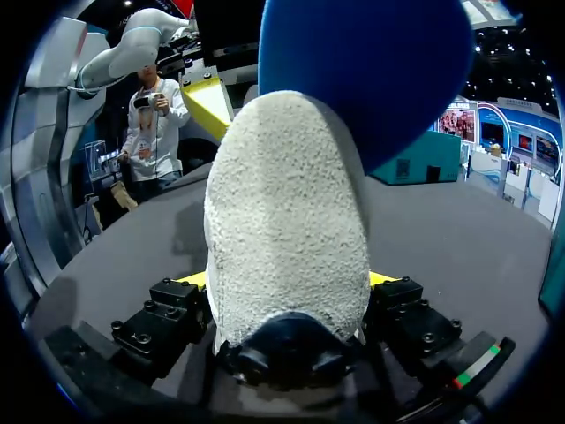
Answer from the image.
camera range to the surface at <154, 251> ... 0.194 m.
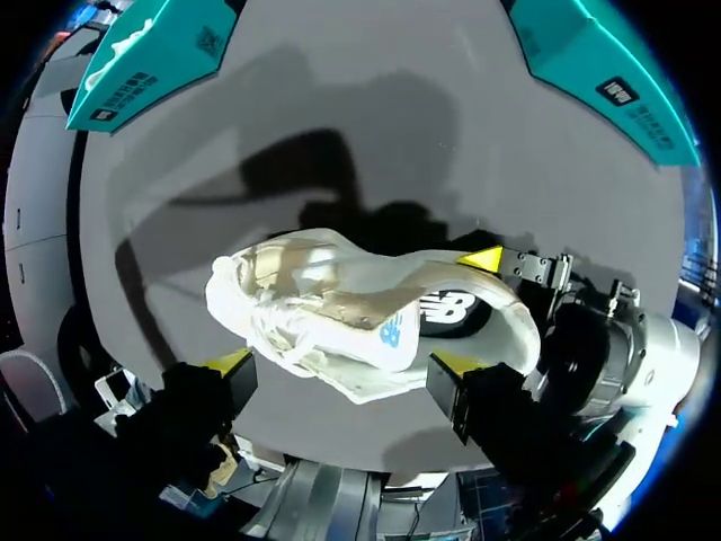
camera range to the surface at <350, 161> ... 0.210 m.
